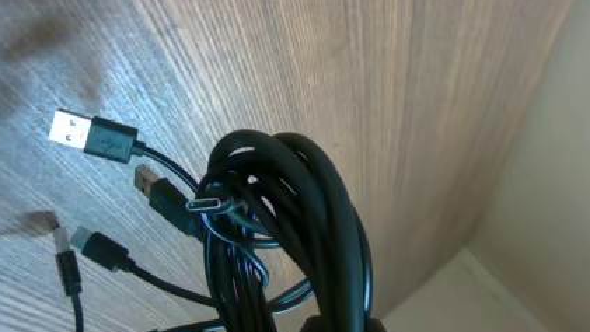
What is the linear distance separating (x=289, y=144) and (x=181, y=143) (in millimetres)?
156

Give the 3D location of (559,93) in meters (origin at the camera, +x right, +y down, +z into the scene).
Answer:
(0.323, -0.089, 0.522)

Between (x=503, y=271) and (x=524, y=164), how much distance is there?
32.1cm

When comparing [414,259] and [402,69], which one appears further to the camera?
[414,259]

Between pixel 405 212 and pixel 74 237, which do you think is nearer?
pixel 74 237

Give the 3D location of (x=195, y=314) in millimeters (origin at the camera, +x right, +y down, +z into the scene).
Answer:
(-84, 128, 399)

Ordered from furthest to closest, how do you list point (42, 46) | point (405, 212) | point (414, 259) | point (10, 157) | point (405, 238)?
point (414, 259), point (405, 238), point (405, 212), point (10, 157), point (42, 46)

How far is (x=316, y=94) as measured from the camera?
291 mm

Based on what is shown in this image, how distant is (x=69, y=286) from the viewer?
26.2cm

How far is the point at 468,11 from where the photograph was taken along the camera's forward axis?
33.1 centimetres

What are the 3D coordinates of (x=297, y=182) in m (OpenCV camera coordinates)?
(0.001, 0.004, 0.100)

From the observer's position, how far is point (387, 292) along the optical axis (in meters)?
0.776

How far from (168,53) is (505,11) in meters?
0.286

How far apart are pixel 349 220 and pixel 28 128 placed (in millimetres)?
161

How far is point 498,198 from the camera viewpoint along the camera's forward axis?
75.0 cm

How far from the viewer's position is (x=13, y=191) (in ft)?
0.702

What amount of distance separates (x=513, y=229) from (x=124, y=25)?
75.0cm

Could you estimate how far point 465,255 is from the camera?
95.5 cm

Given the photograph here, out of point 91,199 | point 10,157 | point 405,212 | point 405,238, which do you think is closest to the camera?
point 10,157

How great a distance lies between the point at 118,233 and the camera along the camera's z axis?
27.3 centimetres

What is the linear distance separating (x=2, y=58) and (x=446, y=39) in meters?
0.280

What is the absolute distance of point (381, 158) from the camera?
16.18 inches
